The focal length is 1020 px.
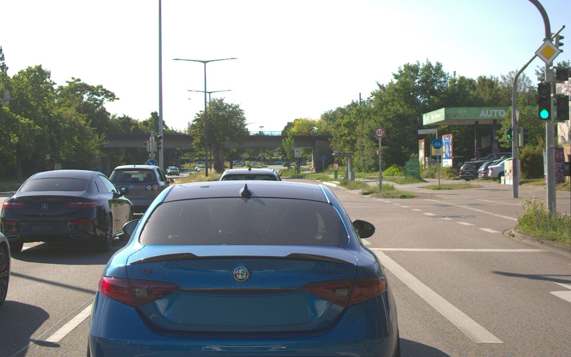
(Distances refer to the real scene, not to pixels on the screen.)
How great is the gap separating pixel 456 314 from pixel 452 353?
2.34 m

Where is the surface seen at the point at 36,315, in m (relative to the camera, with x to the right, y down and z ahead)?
(-2.52, 1.43, 10.40)

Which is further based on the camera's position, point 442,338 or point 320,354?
point 442,338

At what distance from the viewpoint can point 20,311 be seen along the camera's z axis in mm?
10636

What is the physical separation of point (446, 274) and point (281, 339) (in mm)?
9648

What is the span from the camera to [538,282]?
13.9m

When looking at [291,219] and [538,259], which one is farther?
[538,259]

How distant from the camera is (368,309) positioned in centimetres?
554

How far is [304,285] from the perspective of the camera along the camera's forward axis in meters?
5.31

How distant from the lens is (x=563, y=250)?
61.7 ft

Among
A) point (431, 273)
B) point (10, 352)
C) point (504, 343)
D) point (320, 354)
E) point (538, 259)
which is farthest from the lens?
point (538, 259)

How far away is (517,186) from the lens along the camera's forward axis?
55.7 metres

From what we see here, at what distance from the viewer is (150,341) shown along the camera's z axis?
529 cm

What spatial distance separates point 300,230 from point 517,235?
17.4 metres

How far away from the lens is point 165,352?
209 inches

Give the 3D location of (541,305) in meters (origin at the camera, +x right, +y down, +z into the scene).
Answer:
(2.95, 1.48, 11.64)

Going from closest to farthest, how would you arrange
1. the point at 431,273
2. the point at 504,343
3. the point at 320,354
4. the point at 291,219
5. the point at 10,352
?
the point at 320,354, the point at 291,219, the point at 10,352, the point at 504,343, the point at 431,273

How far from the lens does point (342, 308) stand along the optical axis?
17.4ft

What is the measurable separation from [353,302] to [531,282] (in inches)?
356

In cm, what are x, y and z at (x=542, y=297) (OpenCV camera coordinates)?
(311, 147, 1227)

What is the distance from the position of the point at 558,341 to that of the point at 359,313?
4.22 metres

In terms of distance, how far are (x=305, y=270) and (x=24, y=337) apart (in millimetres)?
4608

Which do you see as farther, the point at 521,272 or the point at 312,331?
the point at 521,272
